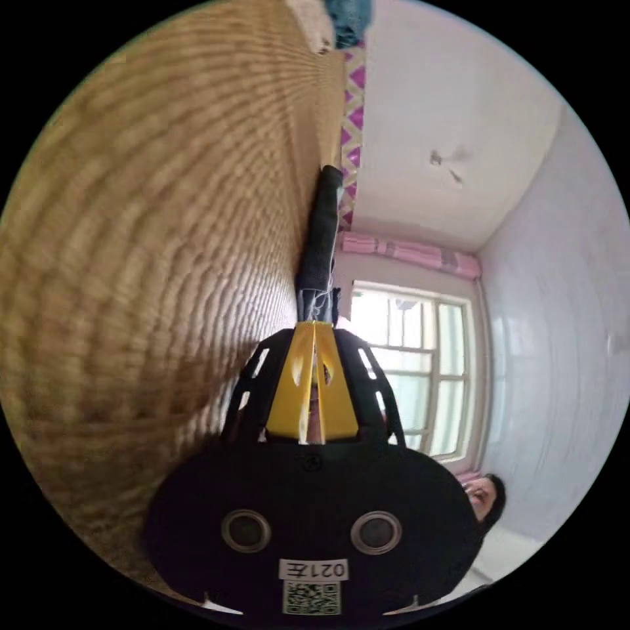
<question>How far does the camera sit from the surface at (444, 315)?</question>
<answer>247.6 centimetres</answer>
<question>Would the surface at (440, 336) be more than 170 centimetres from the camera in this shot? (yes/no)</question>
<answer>yes</answer>
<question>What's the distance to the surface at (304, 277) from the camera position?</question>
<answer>25.0 centimetres</answer>
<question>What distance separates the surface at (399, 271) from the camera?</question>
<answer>248.9 centimetres</answer>
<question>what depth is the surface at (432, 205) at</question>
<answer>189.5 centimetres</answer>
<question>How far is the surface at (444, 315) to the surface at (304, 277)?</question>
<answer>297.4 centimetres</answer>
